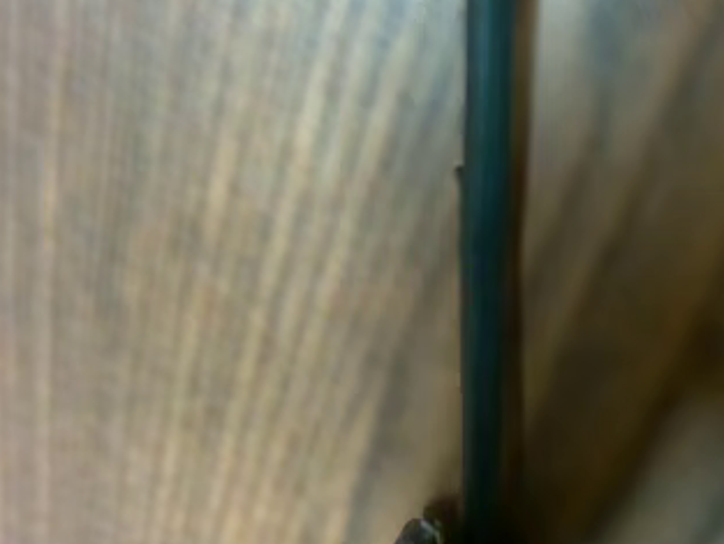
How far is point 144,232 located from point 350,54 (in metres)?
0.04

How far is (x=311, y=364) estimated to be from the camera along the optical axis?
9.4 cm

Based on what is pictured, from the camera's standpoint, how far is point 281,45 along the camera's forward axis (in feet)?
0.25

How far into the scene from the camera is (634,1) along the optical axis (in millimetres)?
61

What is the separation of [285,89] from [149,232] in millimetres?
28

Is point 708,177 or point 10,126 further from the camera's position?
point 10,126

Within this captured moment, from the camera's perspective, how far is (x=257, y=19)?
7.7 cm

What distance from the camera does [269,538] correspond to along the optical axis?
0.11 meters

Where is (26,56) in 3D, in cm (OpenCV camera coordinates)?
(-3.7, -2.4, 9.2)

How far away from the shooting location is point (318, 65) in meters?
0.08

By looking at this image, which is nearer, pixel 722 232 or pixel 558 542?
pixel 722 232

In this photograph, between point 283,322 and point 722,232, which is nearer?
point 722,232

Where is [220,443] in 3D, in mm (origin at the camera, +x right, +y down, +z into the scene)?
(-19, 24, 107)

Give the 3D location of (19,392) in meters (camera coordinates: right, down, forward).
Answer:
(-0.051, 0.018, 0.121)

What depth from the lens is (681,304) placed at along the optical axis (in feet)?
0.23

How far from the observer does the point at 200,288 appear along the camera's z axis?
0.315 ft

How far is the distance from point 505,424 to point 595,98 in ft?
0.12

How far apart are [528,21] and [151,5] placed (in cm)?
4.0

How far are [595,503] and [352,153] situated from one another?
4.8cm

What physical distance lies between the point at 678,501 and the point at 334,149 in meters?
0.05

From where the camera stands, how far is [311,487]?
0.10m
